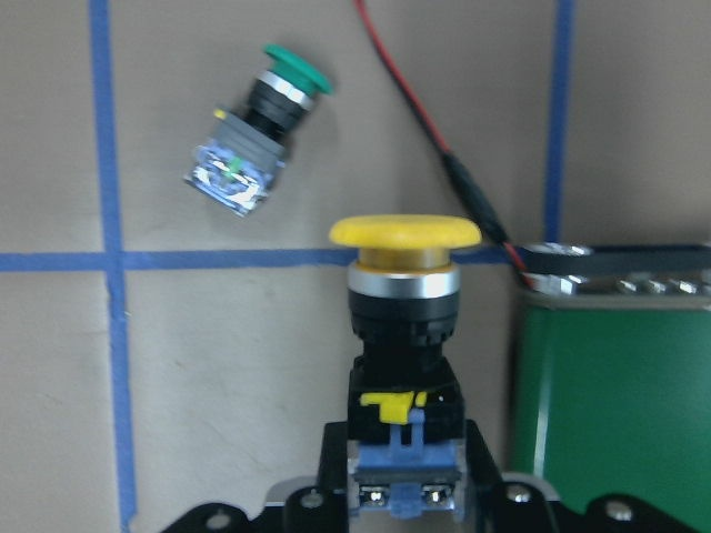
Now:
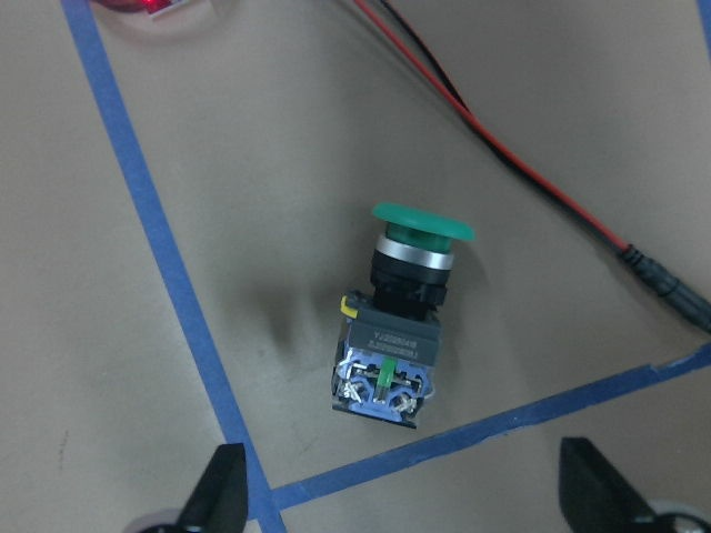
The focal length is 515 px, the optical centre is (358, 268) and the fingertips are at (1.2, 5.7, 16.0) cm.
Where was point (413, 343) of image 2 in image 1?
[259, 151]
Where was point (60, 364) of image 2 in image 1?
out of view
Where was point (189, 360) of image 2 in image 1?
[92, 128]
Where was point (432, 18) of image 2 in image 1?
out of view
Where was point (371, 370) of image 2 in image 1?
[222, 162]
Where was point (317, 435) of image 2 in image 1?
[172, 218]
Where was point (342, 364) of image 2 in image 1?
[199, 148]
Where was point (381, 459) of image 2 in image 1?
[216, 255]
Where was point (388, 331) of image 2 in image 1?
[243, 136]
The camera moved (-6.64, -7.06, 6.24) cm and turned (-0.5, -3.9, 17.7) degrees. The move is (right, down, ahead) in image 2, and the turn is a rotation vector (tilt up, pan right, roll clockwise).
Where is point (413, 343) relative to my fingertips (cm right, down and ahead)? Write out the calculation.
Match in image 1: (259, 151)
Lens distortion: small
Without the rotation = (259, 151) rotated by (0.5, 3.9, -17.7) degrees = (263, 178)
Disparity in y = 178 - 343 = -165 px
Pixels from centre = 178 - 268 = -90 px
Depth = (focal length * move down - pixels from centre * move ahead) / disparity = (515 * (-7.06) - (-90) * 6.24) / (-165) = (-3635.9 - (-561.6)) / (-165) = -3074.3 / (-165) = 18.6 cm
Right of the camera = (x - centre x) * depth / focal length = (413 - 358) * 18.6 / 515 = 2.0 cm
Down from the camera = (y - centre y) * depth / focal length = (343 - 268) * 18.6 / 515 = 2.7 cm
From the fingertips = (right, down, depth) - fingertips = (2.0, 2.7, 18.6) - (1.2, 5.7, 16.0) = (0.8, -3.0, 2.6) cm
Would closing now pinch that exact spot? no
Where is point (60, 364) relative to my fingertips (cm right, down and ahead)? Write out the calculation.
Match in image 1: out of view, so can't triangulate
Depth by eye ~ 21.0 cm
Right of the camera = (x - centre x) * depth / focal length = (60 - 358) * 21.0 / 515 = -12.2 cm
Down from the camera = (y - centre y) * depth / focal length = (364 - 268) * 21.0 / 515 = 3.9 cm
From the fingertips = (right, down, depth) - fingertips = (-12.2, 3.9, 21.0) - (1.2, 5.7, 16.0) = (-13.4, -1.8, 5.0) cm
Would closing now pinch that exact spot? no
